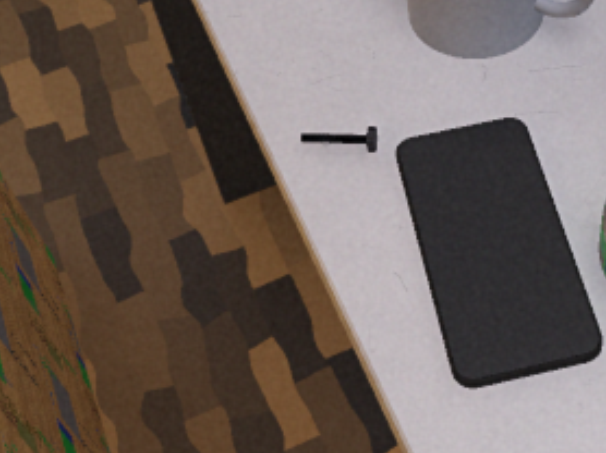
### Hey, which is nearer the camera, the spot at pixel (522, 149) or the spot at pixel (251, 438)?
the spot at pixel (522, 149)

### Work out how far the spot at pixel (513, 227) is from the spot at pixel (465, 421).
Around 0.110 metres.

### Does the spot at pixel (476, 3) appear closer to the camera than the spot at pixel (465, 421) in this picture?
No

### Camera-to-spot at pixel (513, 227) range?
About 0.565 metres.

### Of the two, the spot at pixel (40, 268) and the spot at pixel (500, 273), which is closest to the camera?
The spot at pixel (500, 273) is closer.

